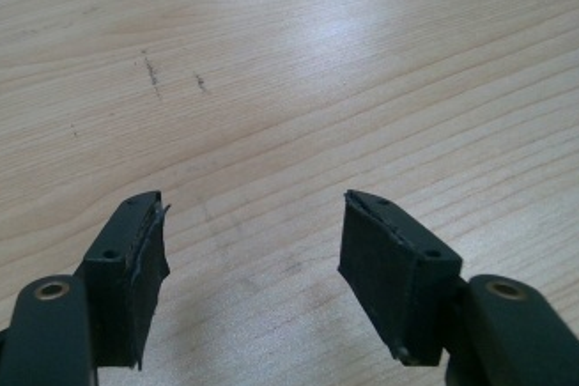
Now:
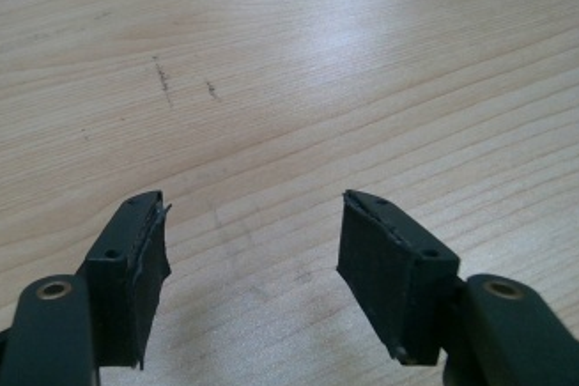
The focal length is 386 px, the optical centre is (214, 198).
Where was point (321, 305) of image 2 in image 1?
[311, 295]
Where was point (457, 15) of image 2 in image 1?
[447, 2]
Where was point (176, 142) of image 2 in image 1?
[165, 136]
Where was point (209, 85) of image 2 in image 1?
[198, 78]
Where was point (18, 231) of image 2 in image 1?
[8, 228]
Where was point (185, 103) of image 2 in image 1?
[174, 97]
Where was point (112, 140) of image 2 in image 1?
[101, 135]
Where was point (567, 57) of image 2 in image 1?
[556, 43]
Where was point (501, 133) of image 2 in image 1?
[491, 120]
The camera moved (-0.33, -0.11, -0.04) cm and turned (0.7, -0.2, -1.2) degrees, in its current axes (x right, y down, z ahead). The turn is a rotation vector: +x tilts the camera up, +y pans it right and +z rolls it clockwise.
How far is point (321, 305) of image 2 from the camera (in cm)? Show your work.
Same point in image 1: (311, 295)
Lens distortion: small
Without the rotation = (311, 295) rotated by (-0.7, 0.2, 1.2) degrees = (311, 302)
Disparity in x = 311 − 321 = -10 px
Pixels from centre = 311 − 214 = 97 px
Depth = (focal length × move right − pixels from centre × move ahead) / disparity = (386 × (-0.33) − 97 × (-0.04)) / (-10) = (-127.38 − (-3.88)) / (-10) = -123.5 / (-10) = 12.3 cm
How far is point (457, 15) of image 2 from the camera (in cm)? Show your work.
Same point in image 1: (447, 2)
Lens distortion: small
Without the rotation = (447, 2) rotated by (-0.7, 0.2, 1.2) degrees = (451, 12)
Disparity in x = 451 − 457 = -6 px, too small to triangulate
Depth by eye ≈ 20.1 cm
